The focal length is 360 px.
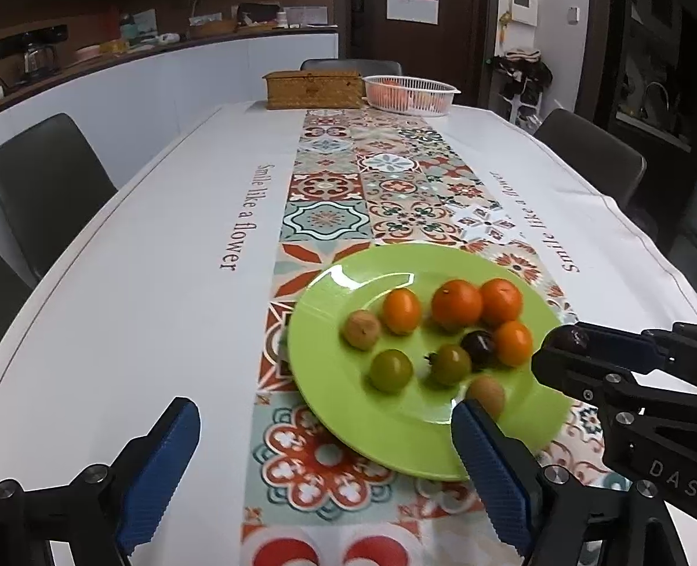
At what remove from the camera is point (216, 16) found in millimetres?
1496

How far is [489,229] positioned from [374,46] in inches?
80.50

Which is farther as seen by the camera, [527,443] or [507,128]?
[507,128]

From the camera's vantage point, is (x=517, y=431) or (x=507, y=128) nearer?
(x=517, y=431)

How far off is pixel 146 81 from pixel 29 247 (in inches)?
41.53

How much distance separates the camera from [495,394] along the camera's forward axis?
0.199 metres

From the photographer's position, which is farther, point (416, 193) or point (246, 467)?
point (416, 193)

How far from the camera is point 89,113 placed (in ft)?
2.865

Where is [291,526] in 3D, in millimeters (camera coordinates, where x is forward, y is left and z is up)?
(159, 29, -132)

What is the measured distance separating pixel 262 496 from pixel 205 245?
0.881ft

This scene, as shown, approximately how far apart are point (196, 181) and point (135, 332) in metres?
0.309

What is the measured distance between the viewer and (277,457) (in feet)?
0.628

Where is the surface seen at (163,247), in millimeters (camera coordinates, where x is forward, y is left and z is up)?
(357, 204, 42)

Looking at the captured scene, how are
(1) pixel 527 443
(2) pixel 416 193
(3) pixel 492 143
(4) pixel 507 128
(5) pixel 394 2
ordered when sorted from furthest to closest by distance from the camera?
(5) pixel 394 2
(4) pixel 507 128
(3) pixel 492 143
(2) pixel 416 193
(1) pixel 527 443

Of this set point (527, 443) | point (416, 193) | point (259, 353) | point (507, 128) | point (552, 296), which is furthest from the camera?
point (507, 128)

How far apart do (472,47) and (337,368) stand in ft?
7.914

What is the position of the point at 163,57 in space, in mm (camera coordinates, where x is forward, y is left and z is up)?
(1348, 893, 1154)

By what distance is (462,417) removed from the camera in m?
0.108

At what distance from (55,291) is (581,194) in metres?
0.792

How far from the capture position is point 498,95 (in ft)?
6.061

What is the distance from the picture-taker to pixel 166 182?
1.635 ft

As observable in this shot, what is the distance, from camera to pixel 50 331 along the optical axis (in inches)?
9.96

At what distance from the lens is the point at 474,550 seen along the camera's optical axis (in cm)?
14.7
